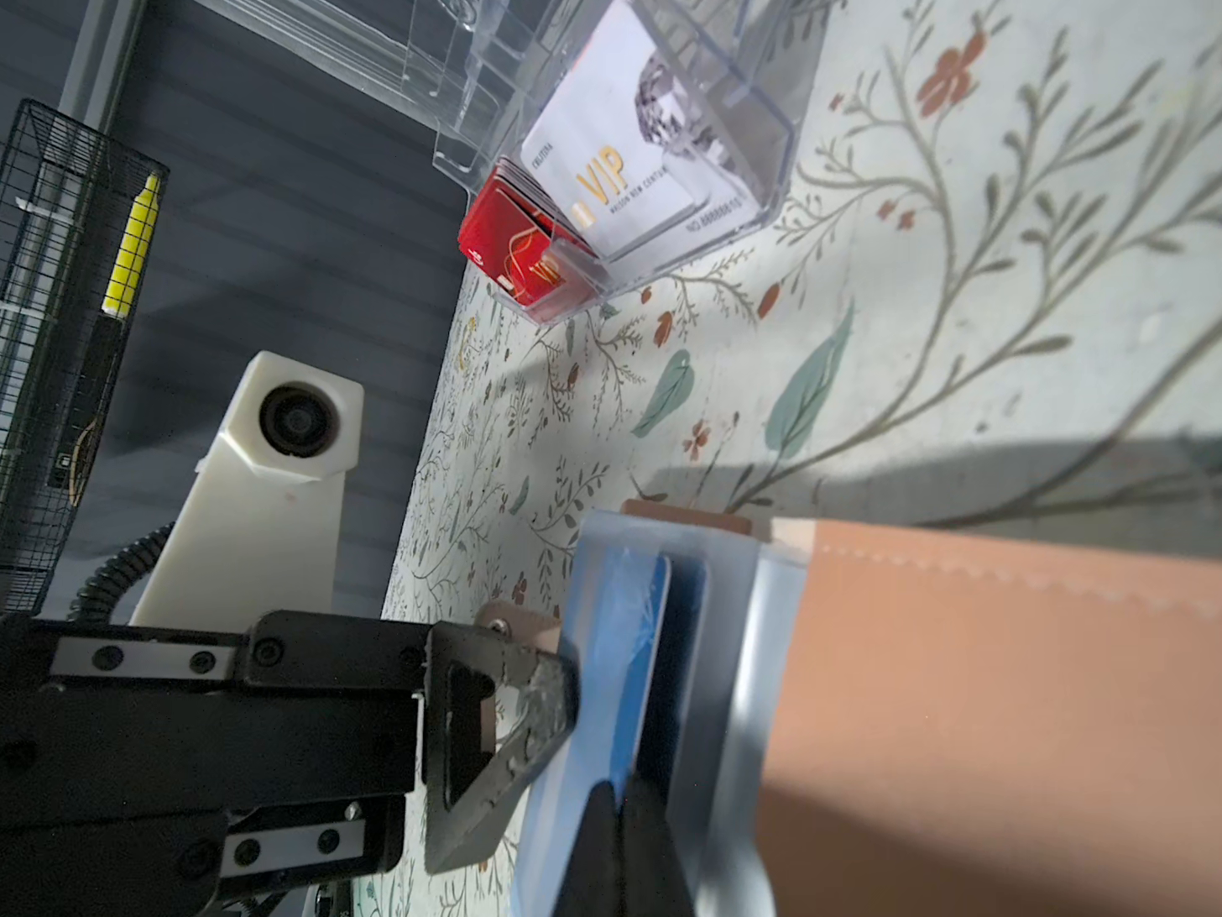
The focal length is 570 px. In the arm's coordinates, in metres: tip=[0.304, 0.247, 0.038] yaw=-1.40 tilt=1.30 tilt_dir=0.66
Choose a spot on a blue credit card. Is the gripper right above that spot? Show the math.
Blue credit card: at (626, 645)
Spot straight below the gripper: (698, 817)
Offset right in the picture ~ -0.002 m
Offset up in the picture ~ 0.028 m
Picture right, in the arm's axes = (cos(yaw), sin(yaw)) = (cos(-1.40), sin(-1.40)) = (0.170, -0.985)
Picture up, in the arm's axes = (-sin(yaw), cos(yaw)) = (0.985, 0.170)
Move = offset right * picture right + offset up * picture up = -0.002 * (0.170, -0.985) + 0.028 * (0.985, 0.170) = (0.027, 0.007) m
New position = tip + move = (0.304, 0.247) + (0.027, 0.007) = (0.331, 0.254) m
Distance to move = sqrt(0.027**2 + 0.007**2) = 0.028 m
Lined up (within 0.02 m)? 0.028 >= 0.02, so no
